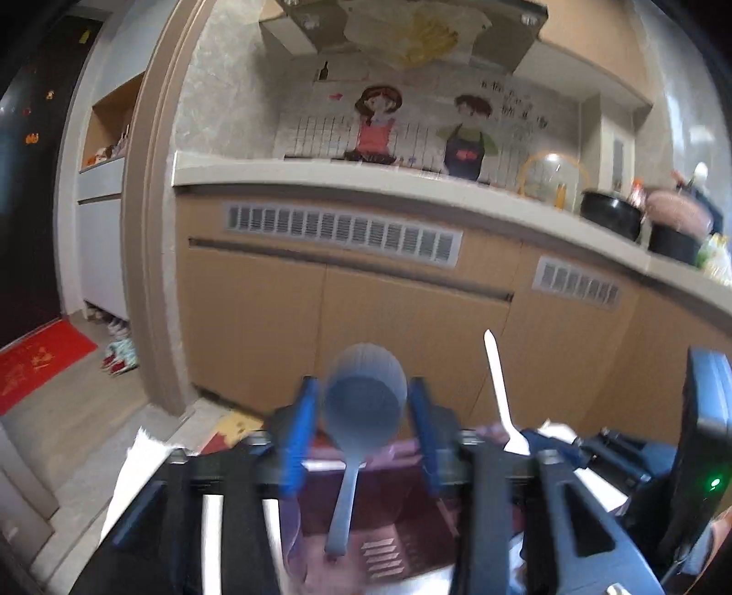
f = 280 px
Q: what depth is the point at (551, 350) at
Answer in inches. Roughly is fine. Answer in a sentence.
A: The camera is separated from the point at (551, 350) by 24 inches.
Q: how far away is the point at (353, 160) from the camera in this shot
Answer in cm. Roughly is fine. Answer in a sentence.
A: The depth of the point at (353, 160) is 107 centimetres.
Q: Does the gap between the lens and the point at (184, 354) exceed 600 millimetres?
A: Yes.
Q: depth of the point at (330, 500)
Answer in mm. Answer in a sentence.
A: The point at (330, 500) lies at roughly 158 millimetres from the camera.
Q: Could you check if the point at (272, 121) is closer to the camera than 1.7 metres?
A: Yes.
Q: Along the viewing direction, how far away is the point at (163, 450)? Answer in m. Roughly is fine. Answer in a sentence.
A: The point at (163, 450) appears at a camera distance of 0.22 metres.
